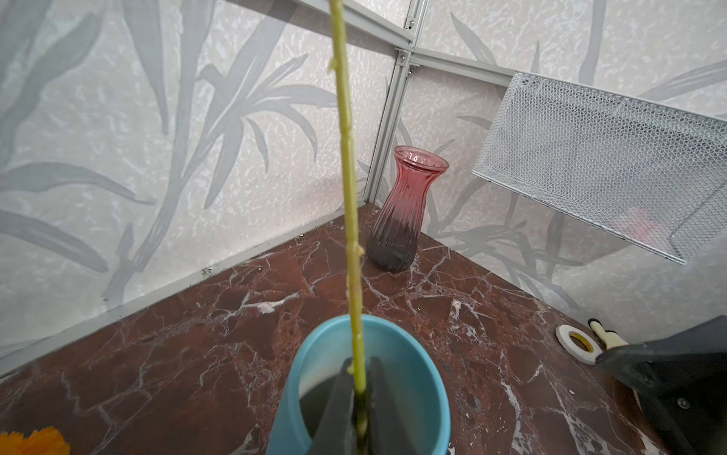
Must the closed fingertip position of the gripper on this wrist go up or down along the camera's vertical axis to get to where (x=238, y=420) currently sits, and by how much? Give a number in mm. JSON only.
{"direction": "down", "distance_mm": 140}

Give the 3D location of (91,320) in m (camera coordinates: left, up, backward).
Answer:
(0.351, -0.114, -0.329)

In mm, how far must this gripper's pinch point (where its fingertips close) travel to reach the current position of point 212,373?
290

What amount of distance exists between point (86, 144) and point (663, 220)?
78.0 cm

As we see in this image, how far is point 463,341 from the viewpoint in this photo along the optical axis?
1.385 ft

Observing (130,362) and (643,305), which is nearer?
(130,362)

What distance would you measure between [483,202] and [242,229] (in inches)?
21.81

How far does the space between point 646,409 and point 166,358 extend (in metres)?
0.662

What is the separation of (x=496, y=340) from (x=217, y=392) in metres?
0.425

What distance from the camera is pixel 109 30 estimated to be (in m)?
0.245

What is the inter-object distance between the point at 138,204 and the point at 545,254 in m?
0.763

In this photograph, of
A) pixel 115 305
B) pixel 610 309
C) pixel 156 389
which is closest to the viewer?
pixel 156 389

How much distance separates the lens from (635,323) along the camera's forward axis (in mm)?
532

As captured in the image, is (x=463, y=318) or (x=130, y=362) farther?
(x=463, y=318)

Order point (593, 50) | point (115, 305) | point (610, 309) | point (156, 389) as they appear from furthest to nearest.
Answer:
point (610, 309) > point (593, 50) > point (115, 305) > point (156, 389)

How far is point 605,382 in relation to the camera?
42.3cm

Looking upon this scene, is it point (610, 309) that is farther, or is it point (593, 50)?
point (610, 309)

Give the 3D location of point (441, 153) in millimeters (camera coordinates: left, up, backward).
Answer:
(-205, 177, -662)

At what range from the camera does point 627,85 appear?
0.445 metres

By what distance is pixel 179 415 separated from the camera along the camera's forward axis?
0.259 m

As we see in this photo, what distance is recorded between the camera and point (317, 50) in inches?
17.40

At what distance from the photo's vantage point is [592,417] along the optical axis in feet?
1.204

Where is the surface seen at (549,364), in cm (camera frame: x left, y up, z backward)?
(-31.3, -21.6, -42.5)

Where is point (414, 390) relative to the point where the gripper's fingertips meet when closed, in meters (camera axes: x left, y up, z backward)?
(-0.027, -0.025, -0.033)

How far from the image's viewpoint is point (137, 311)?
0.335 m

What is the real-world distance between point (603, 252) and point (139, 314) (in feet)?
2.689

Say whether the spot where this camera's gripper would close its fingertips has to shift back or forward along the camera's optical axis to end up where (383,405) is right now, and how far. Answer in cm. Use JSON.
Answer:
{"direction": "back", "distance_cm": 2.5}
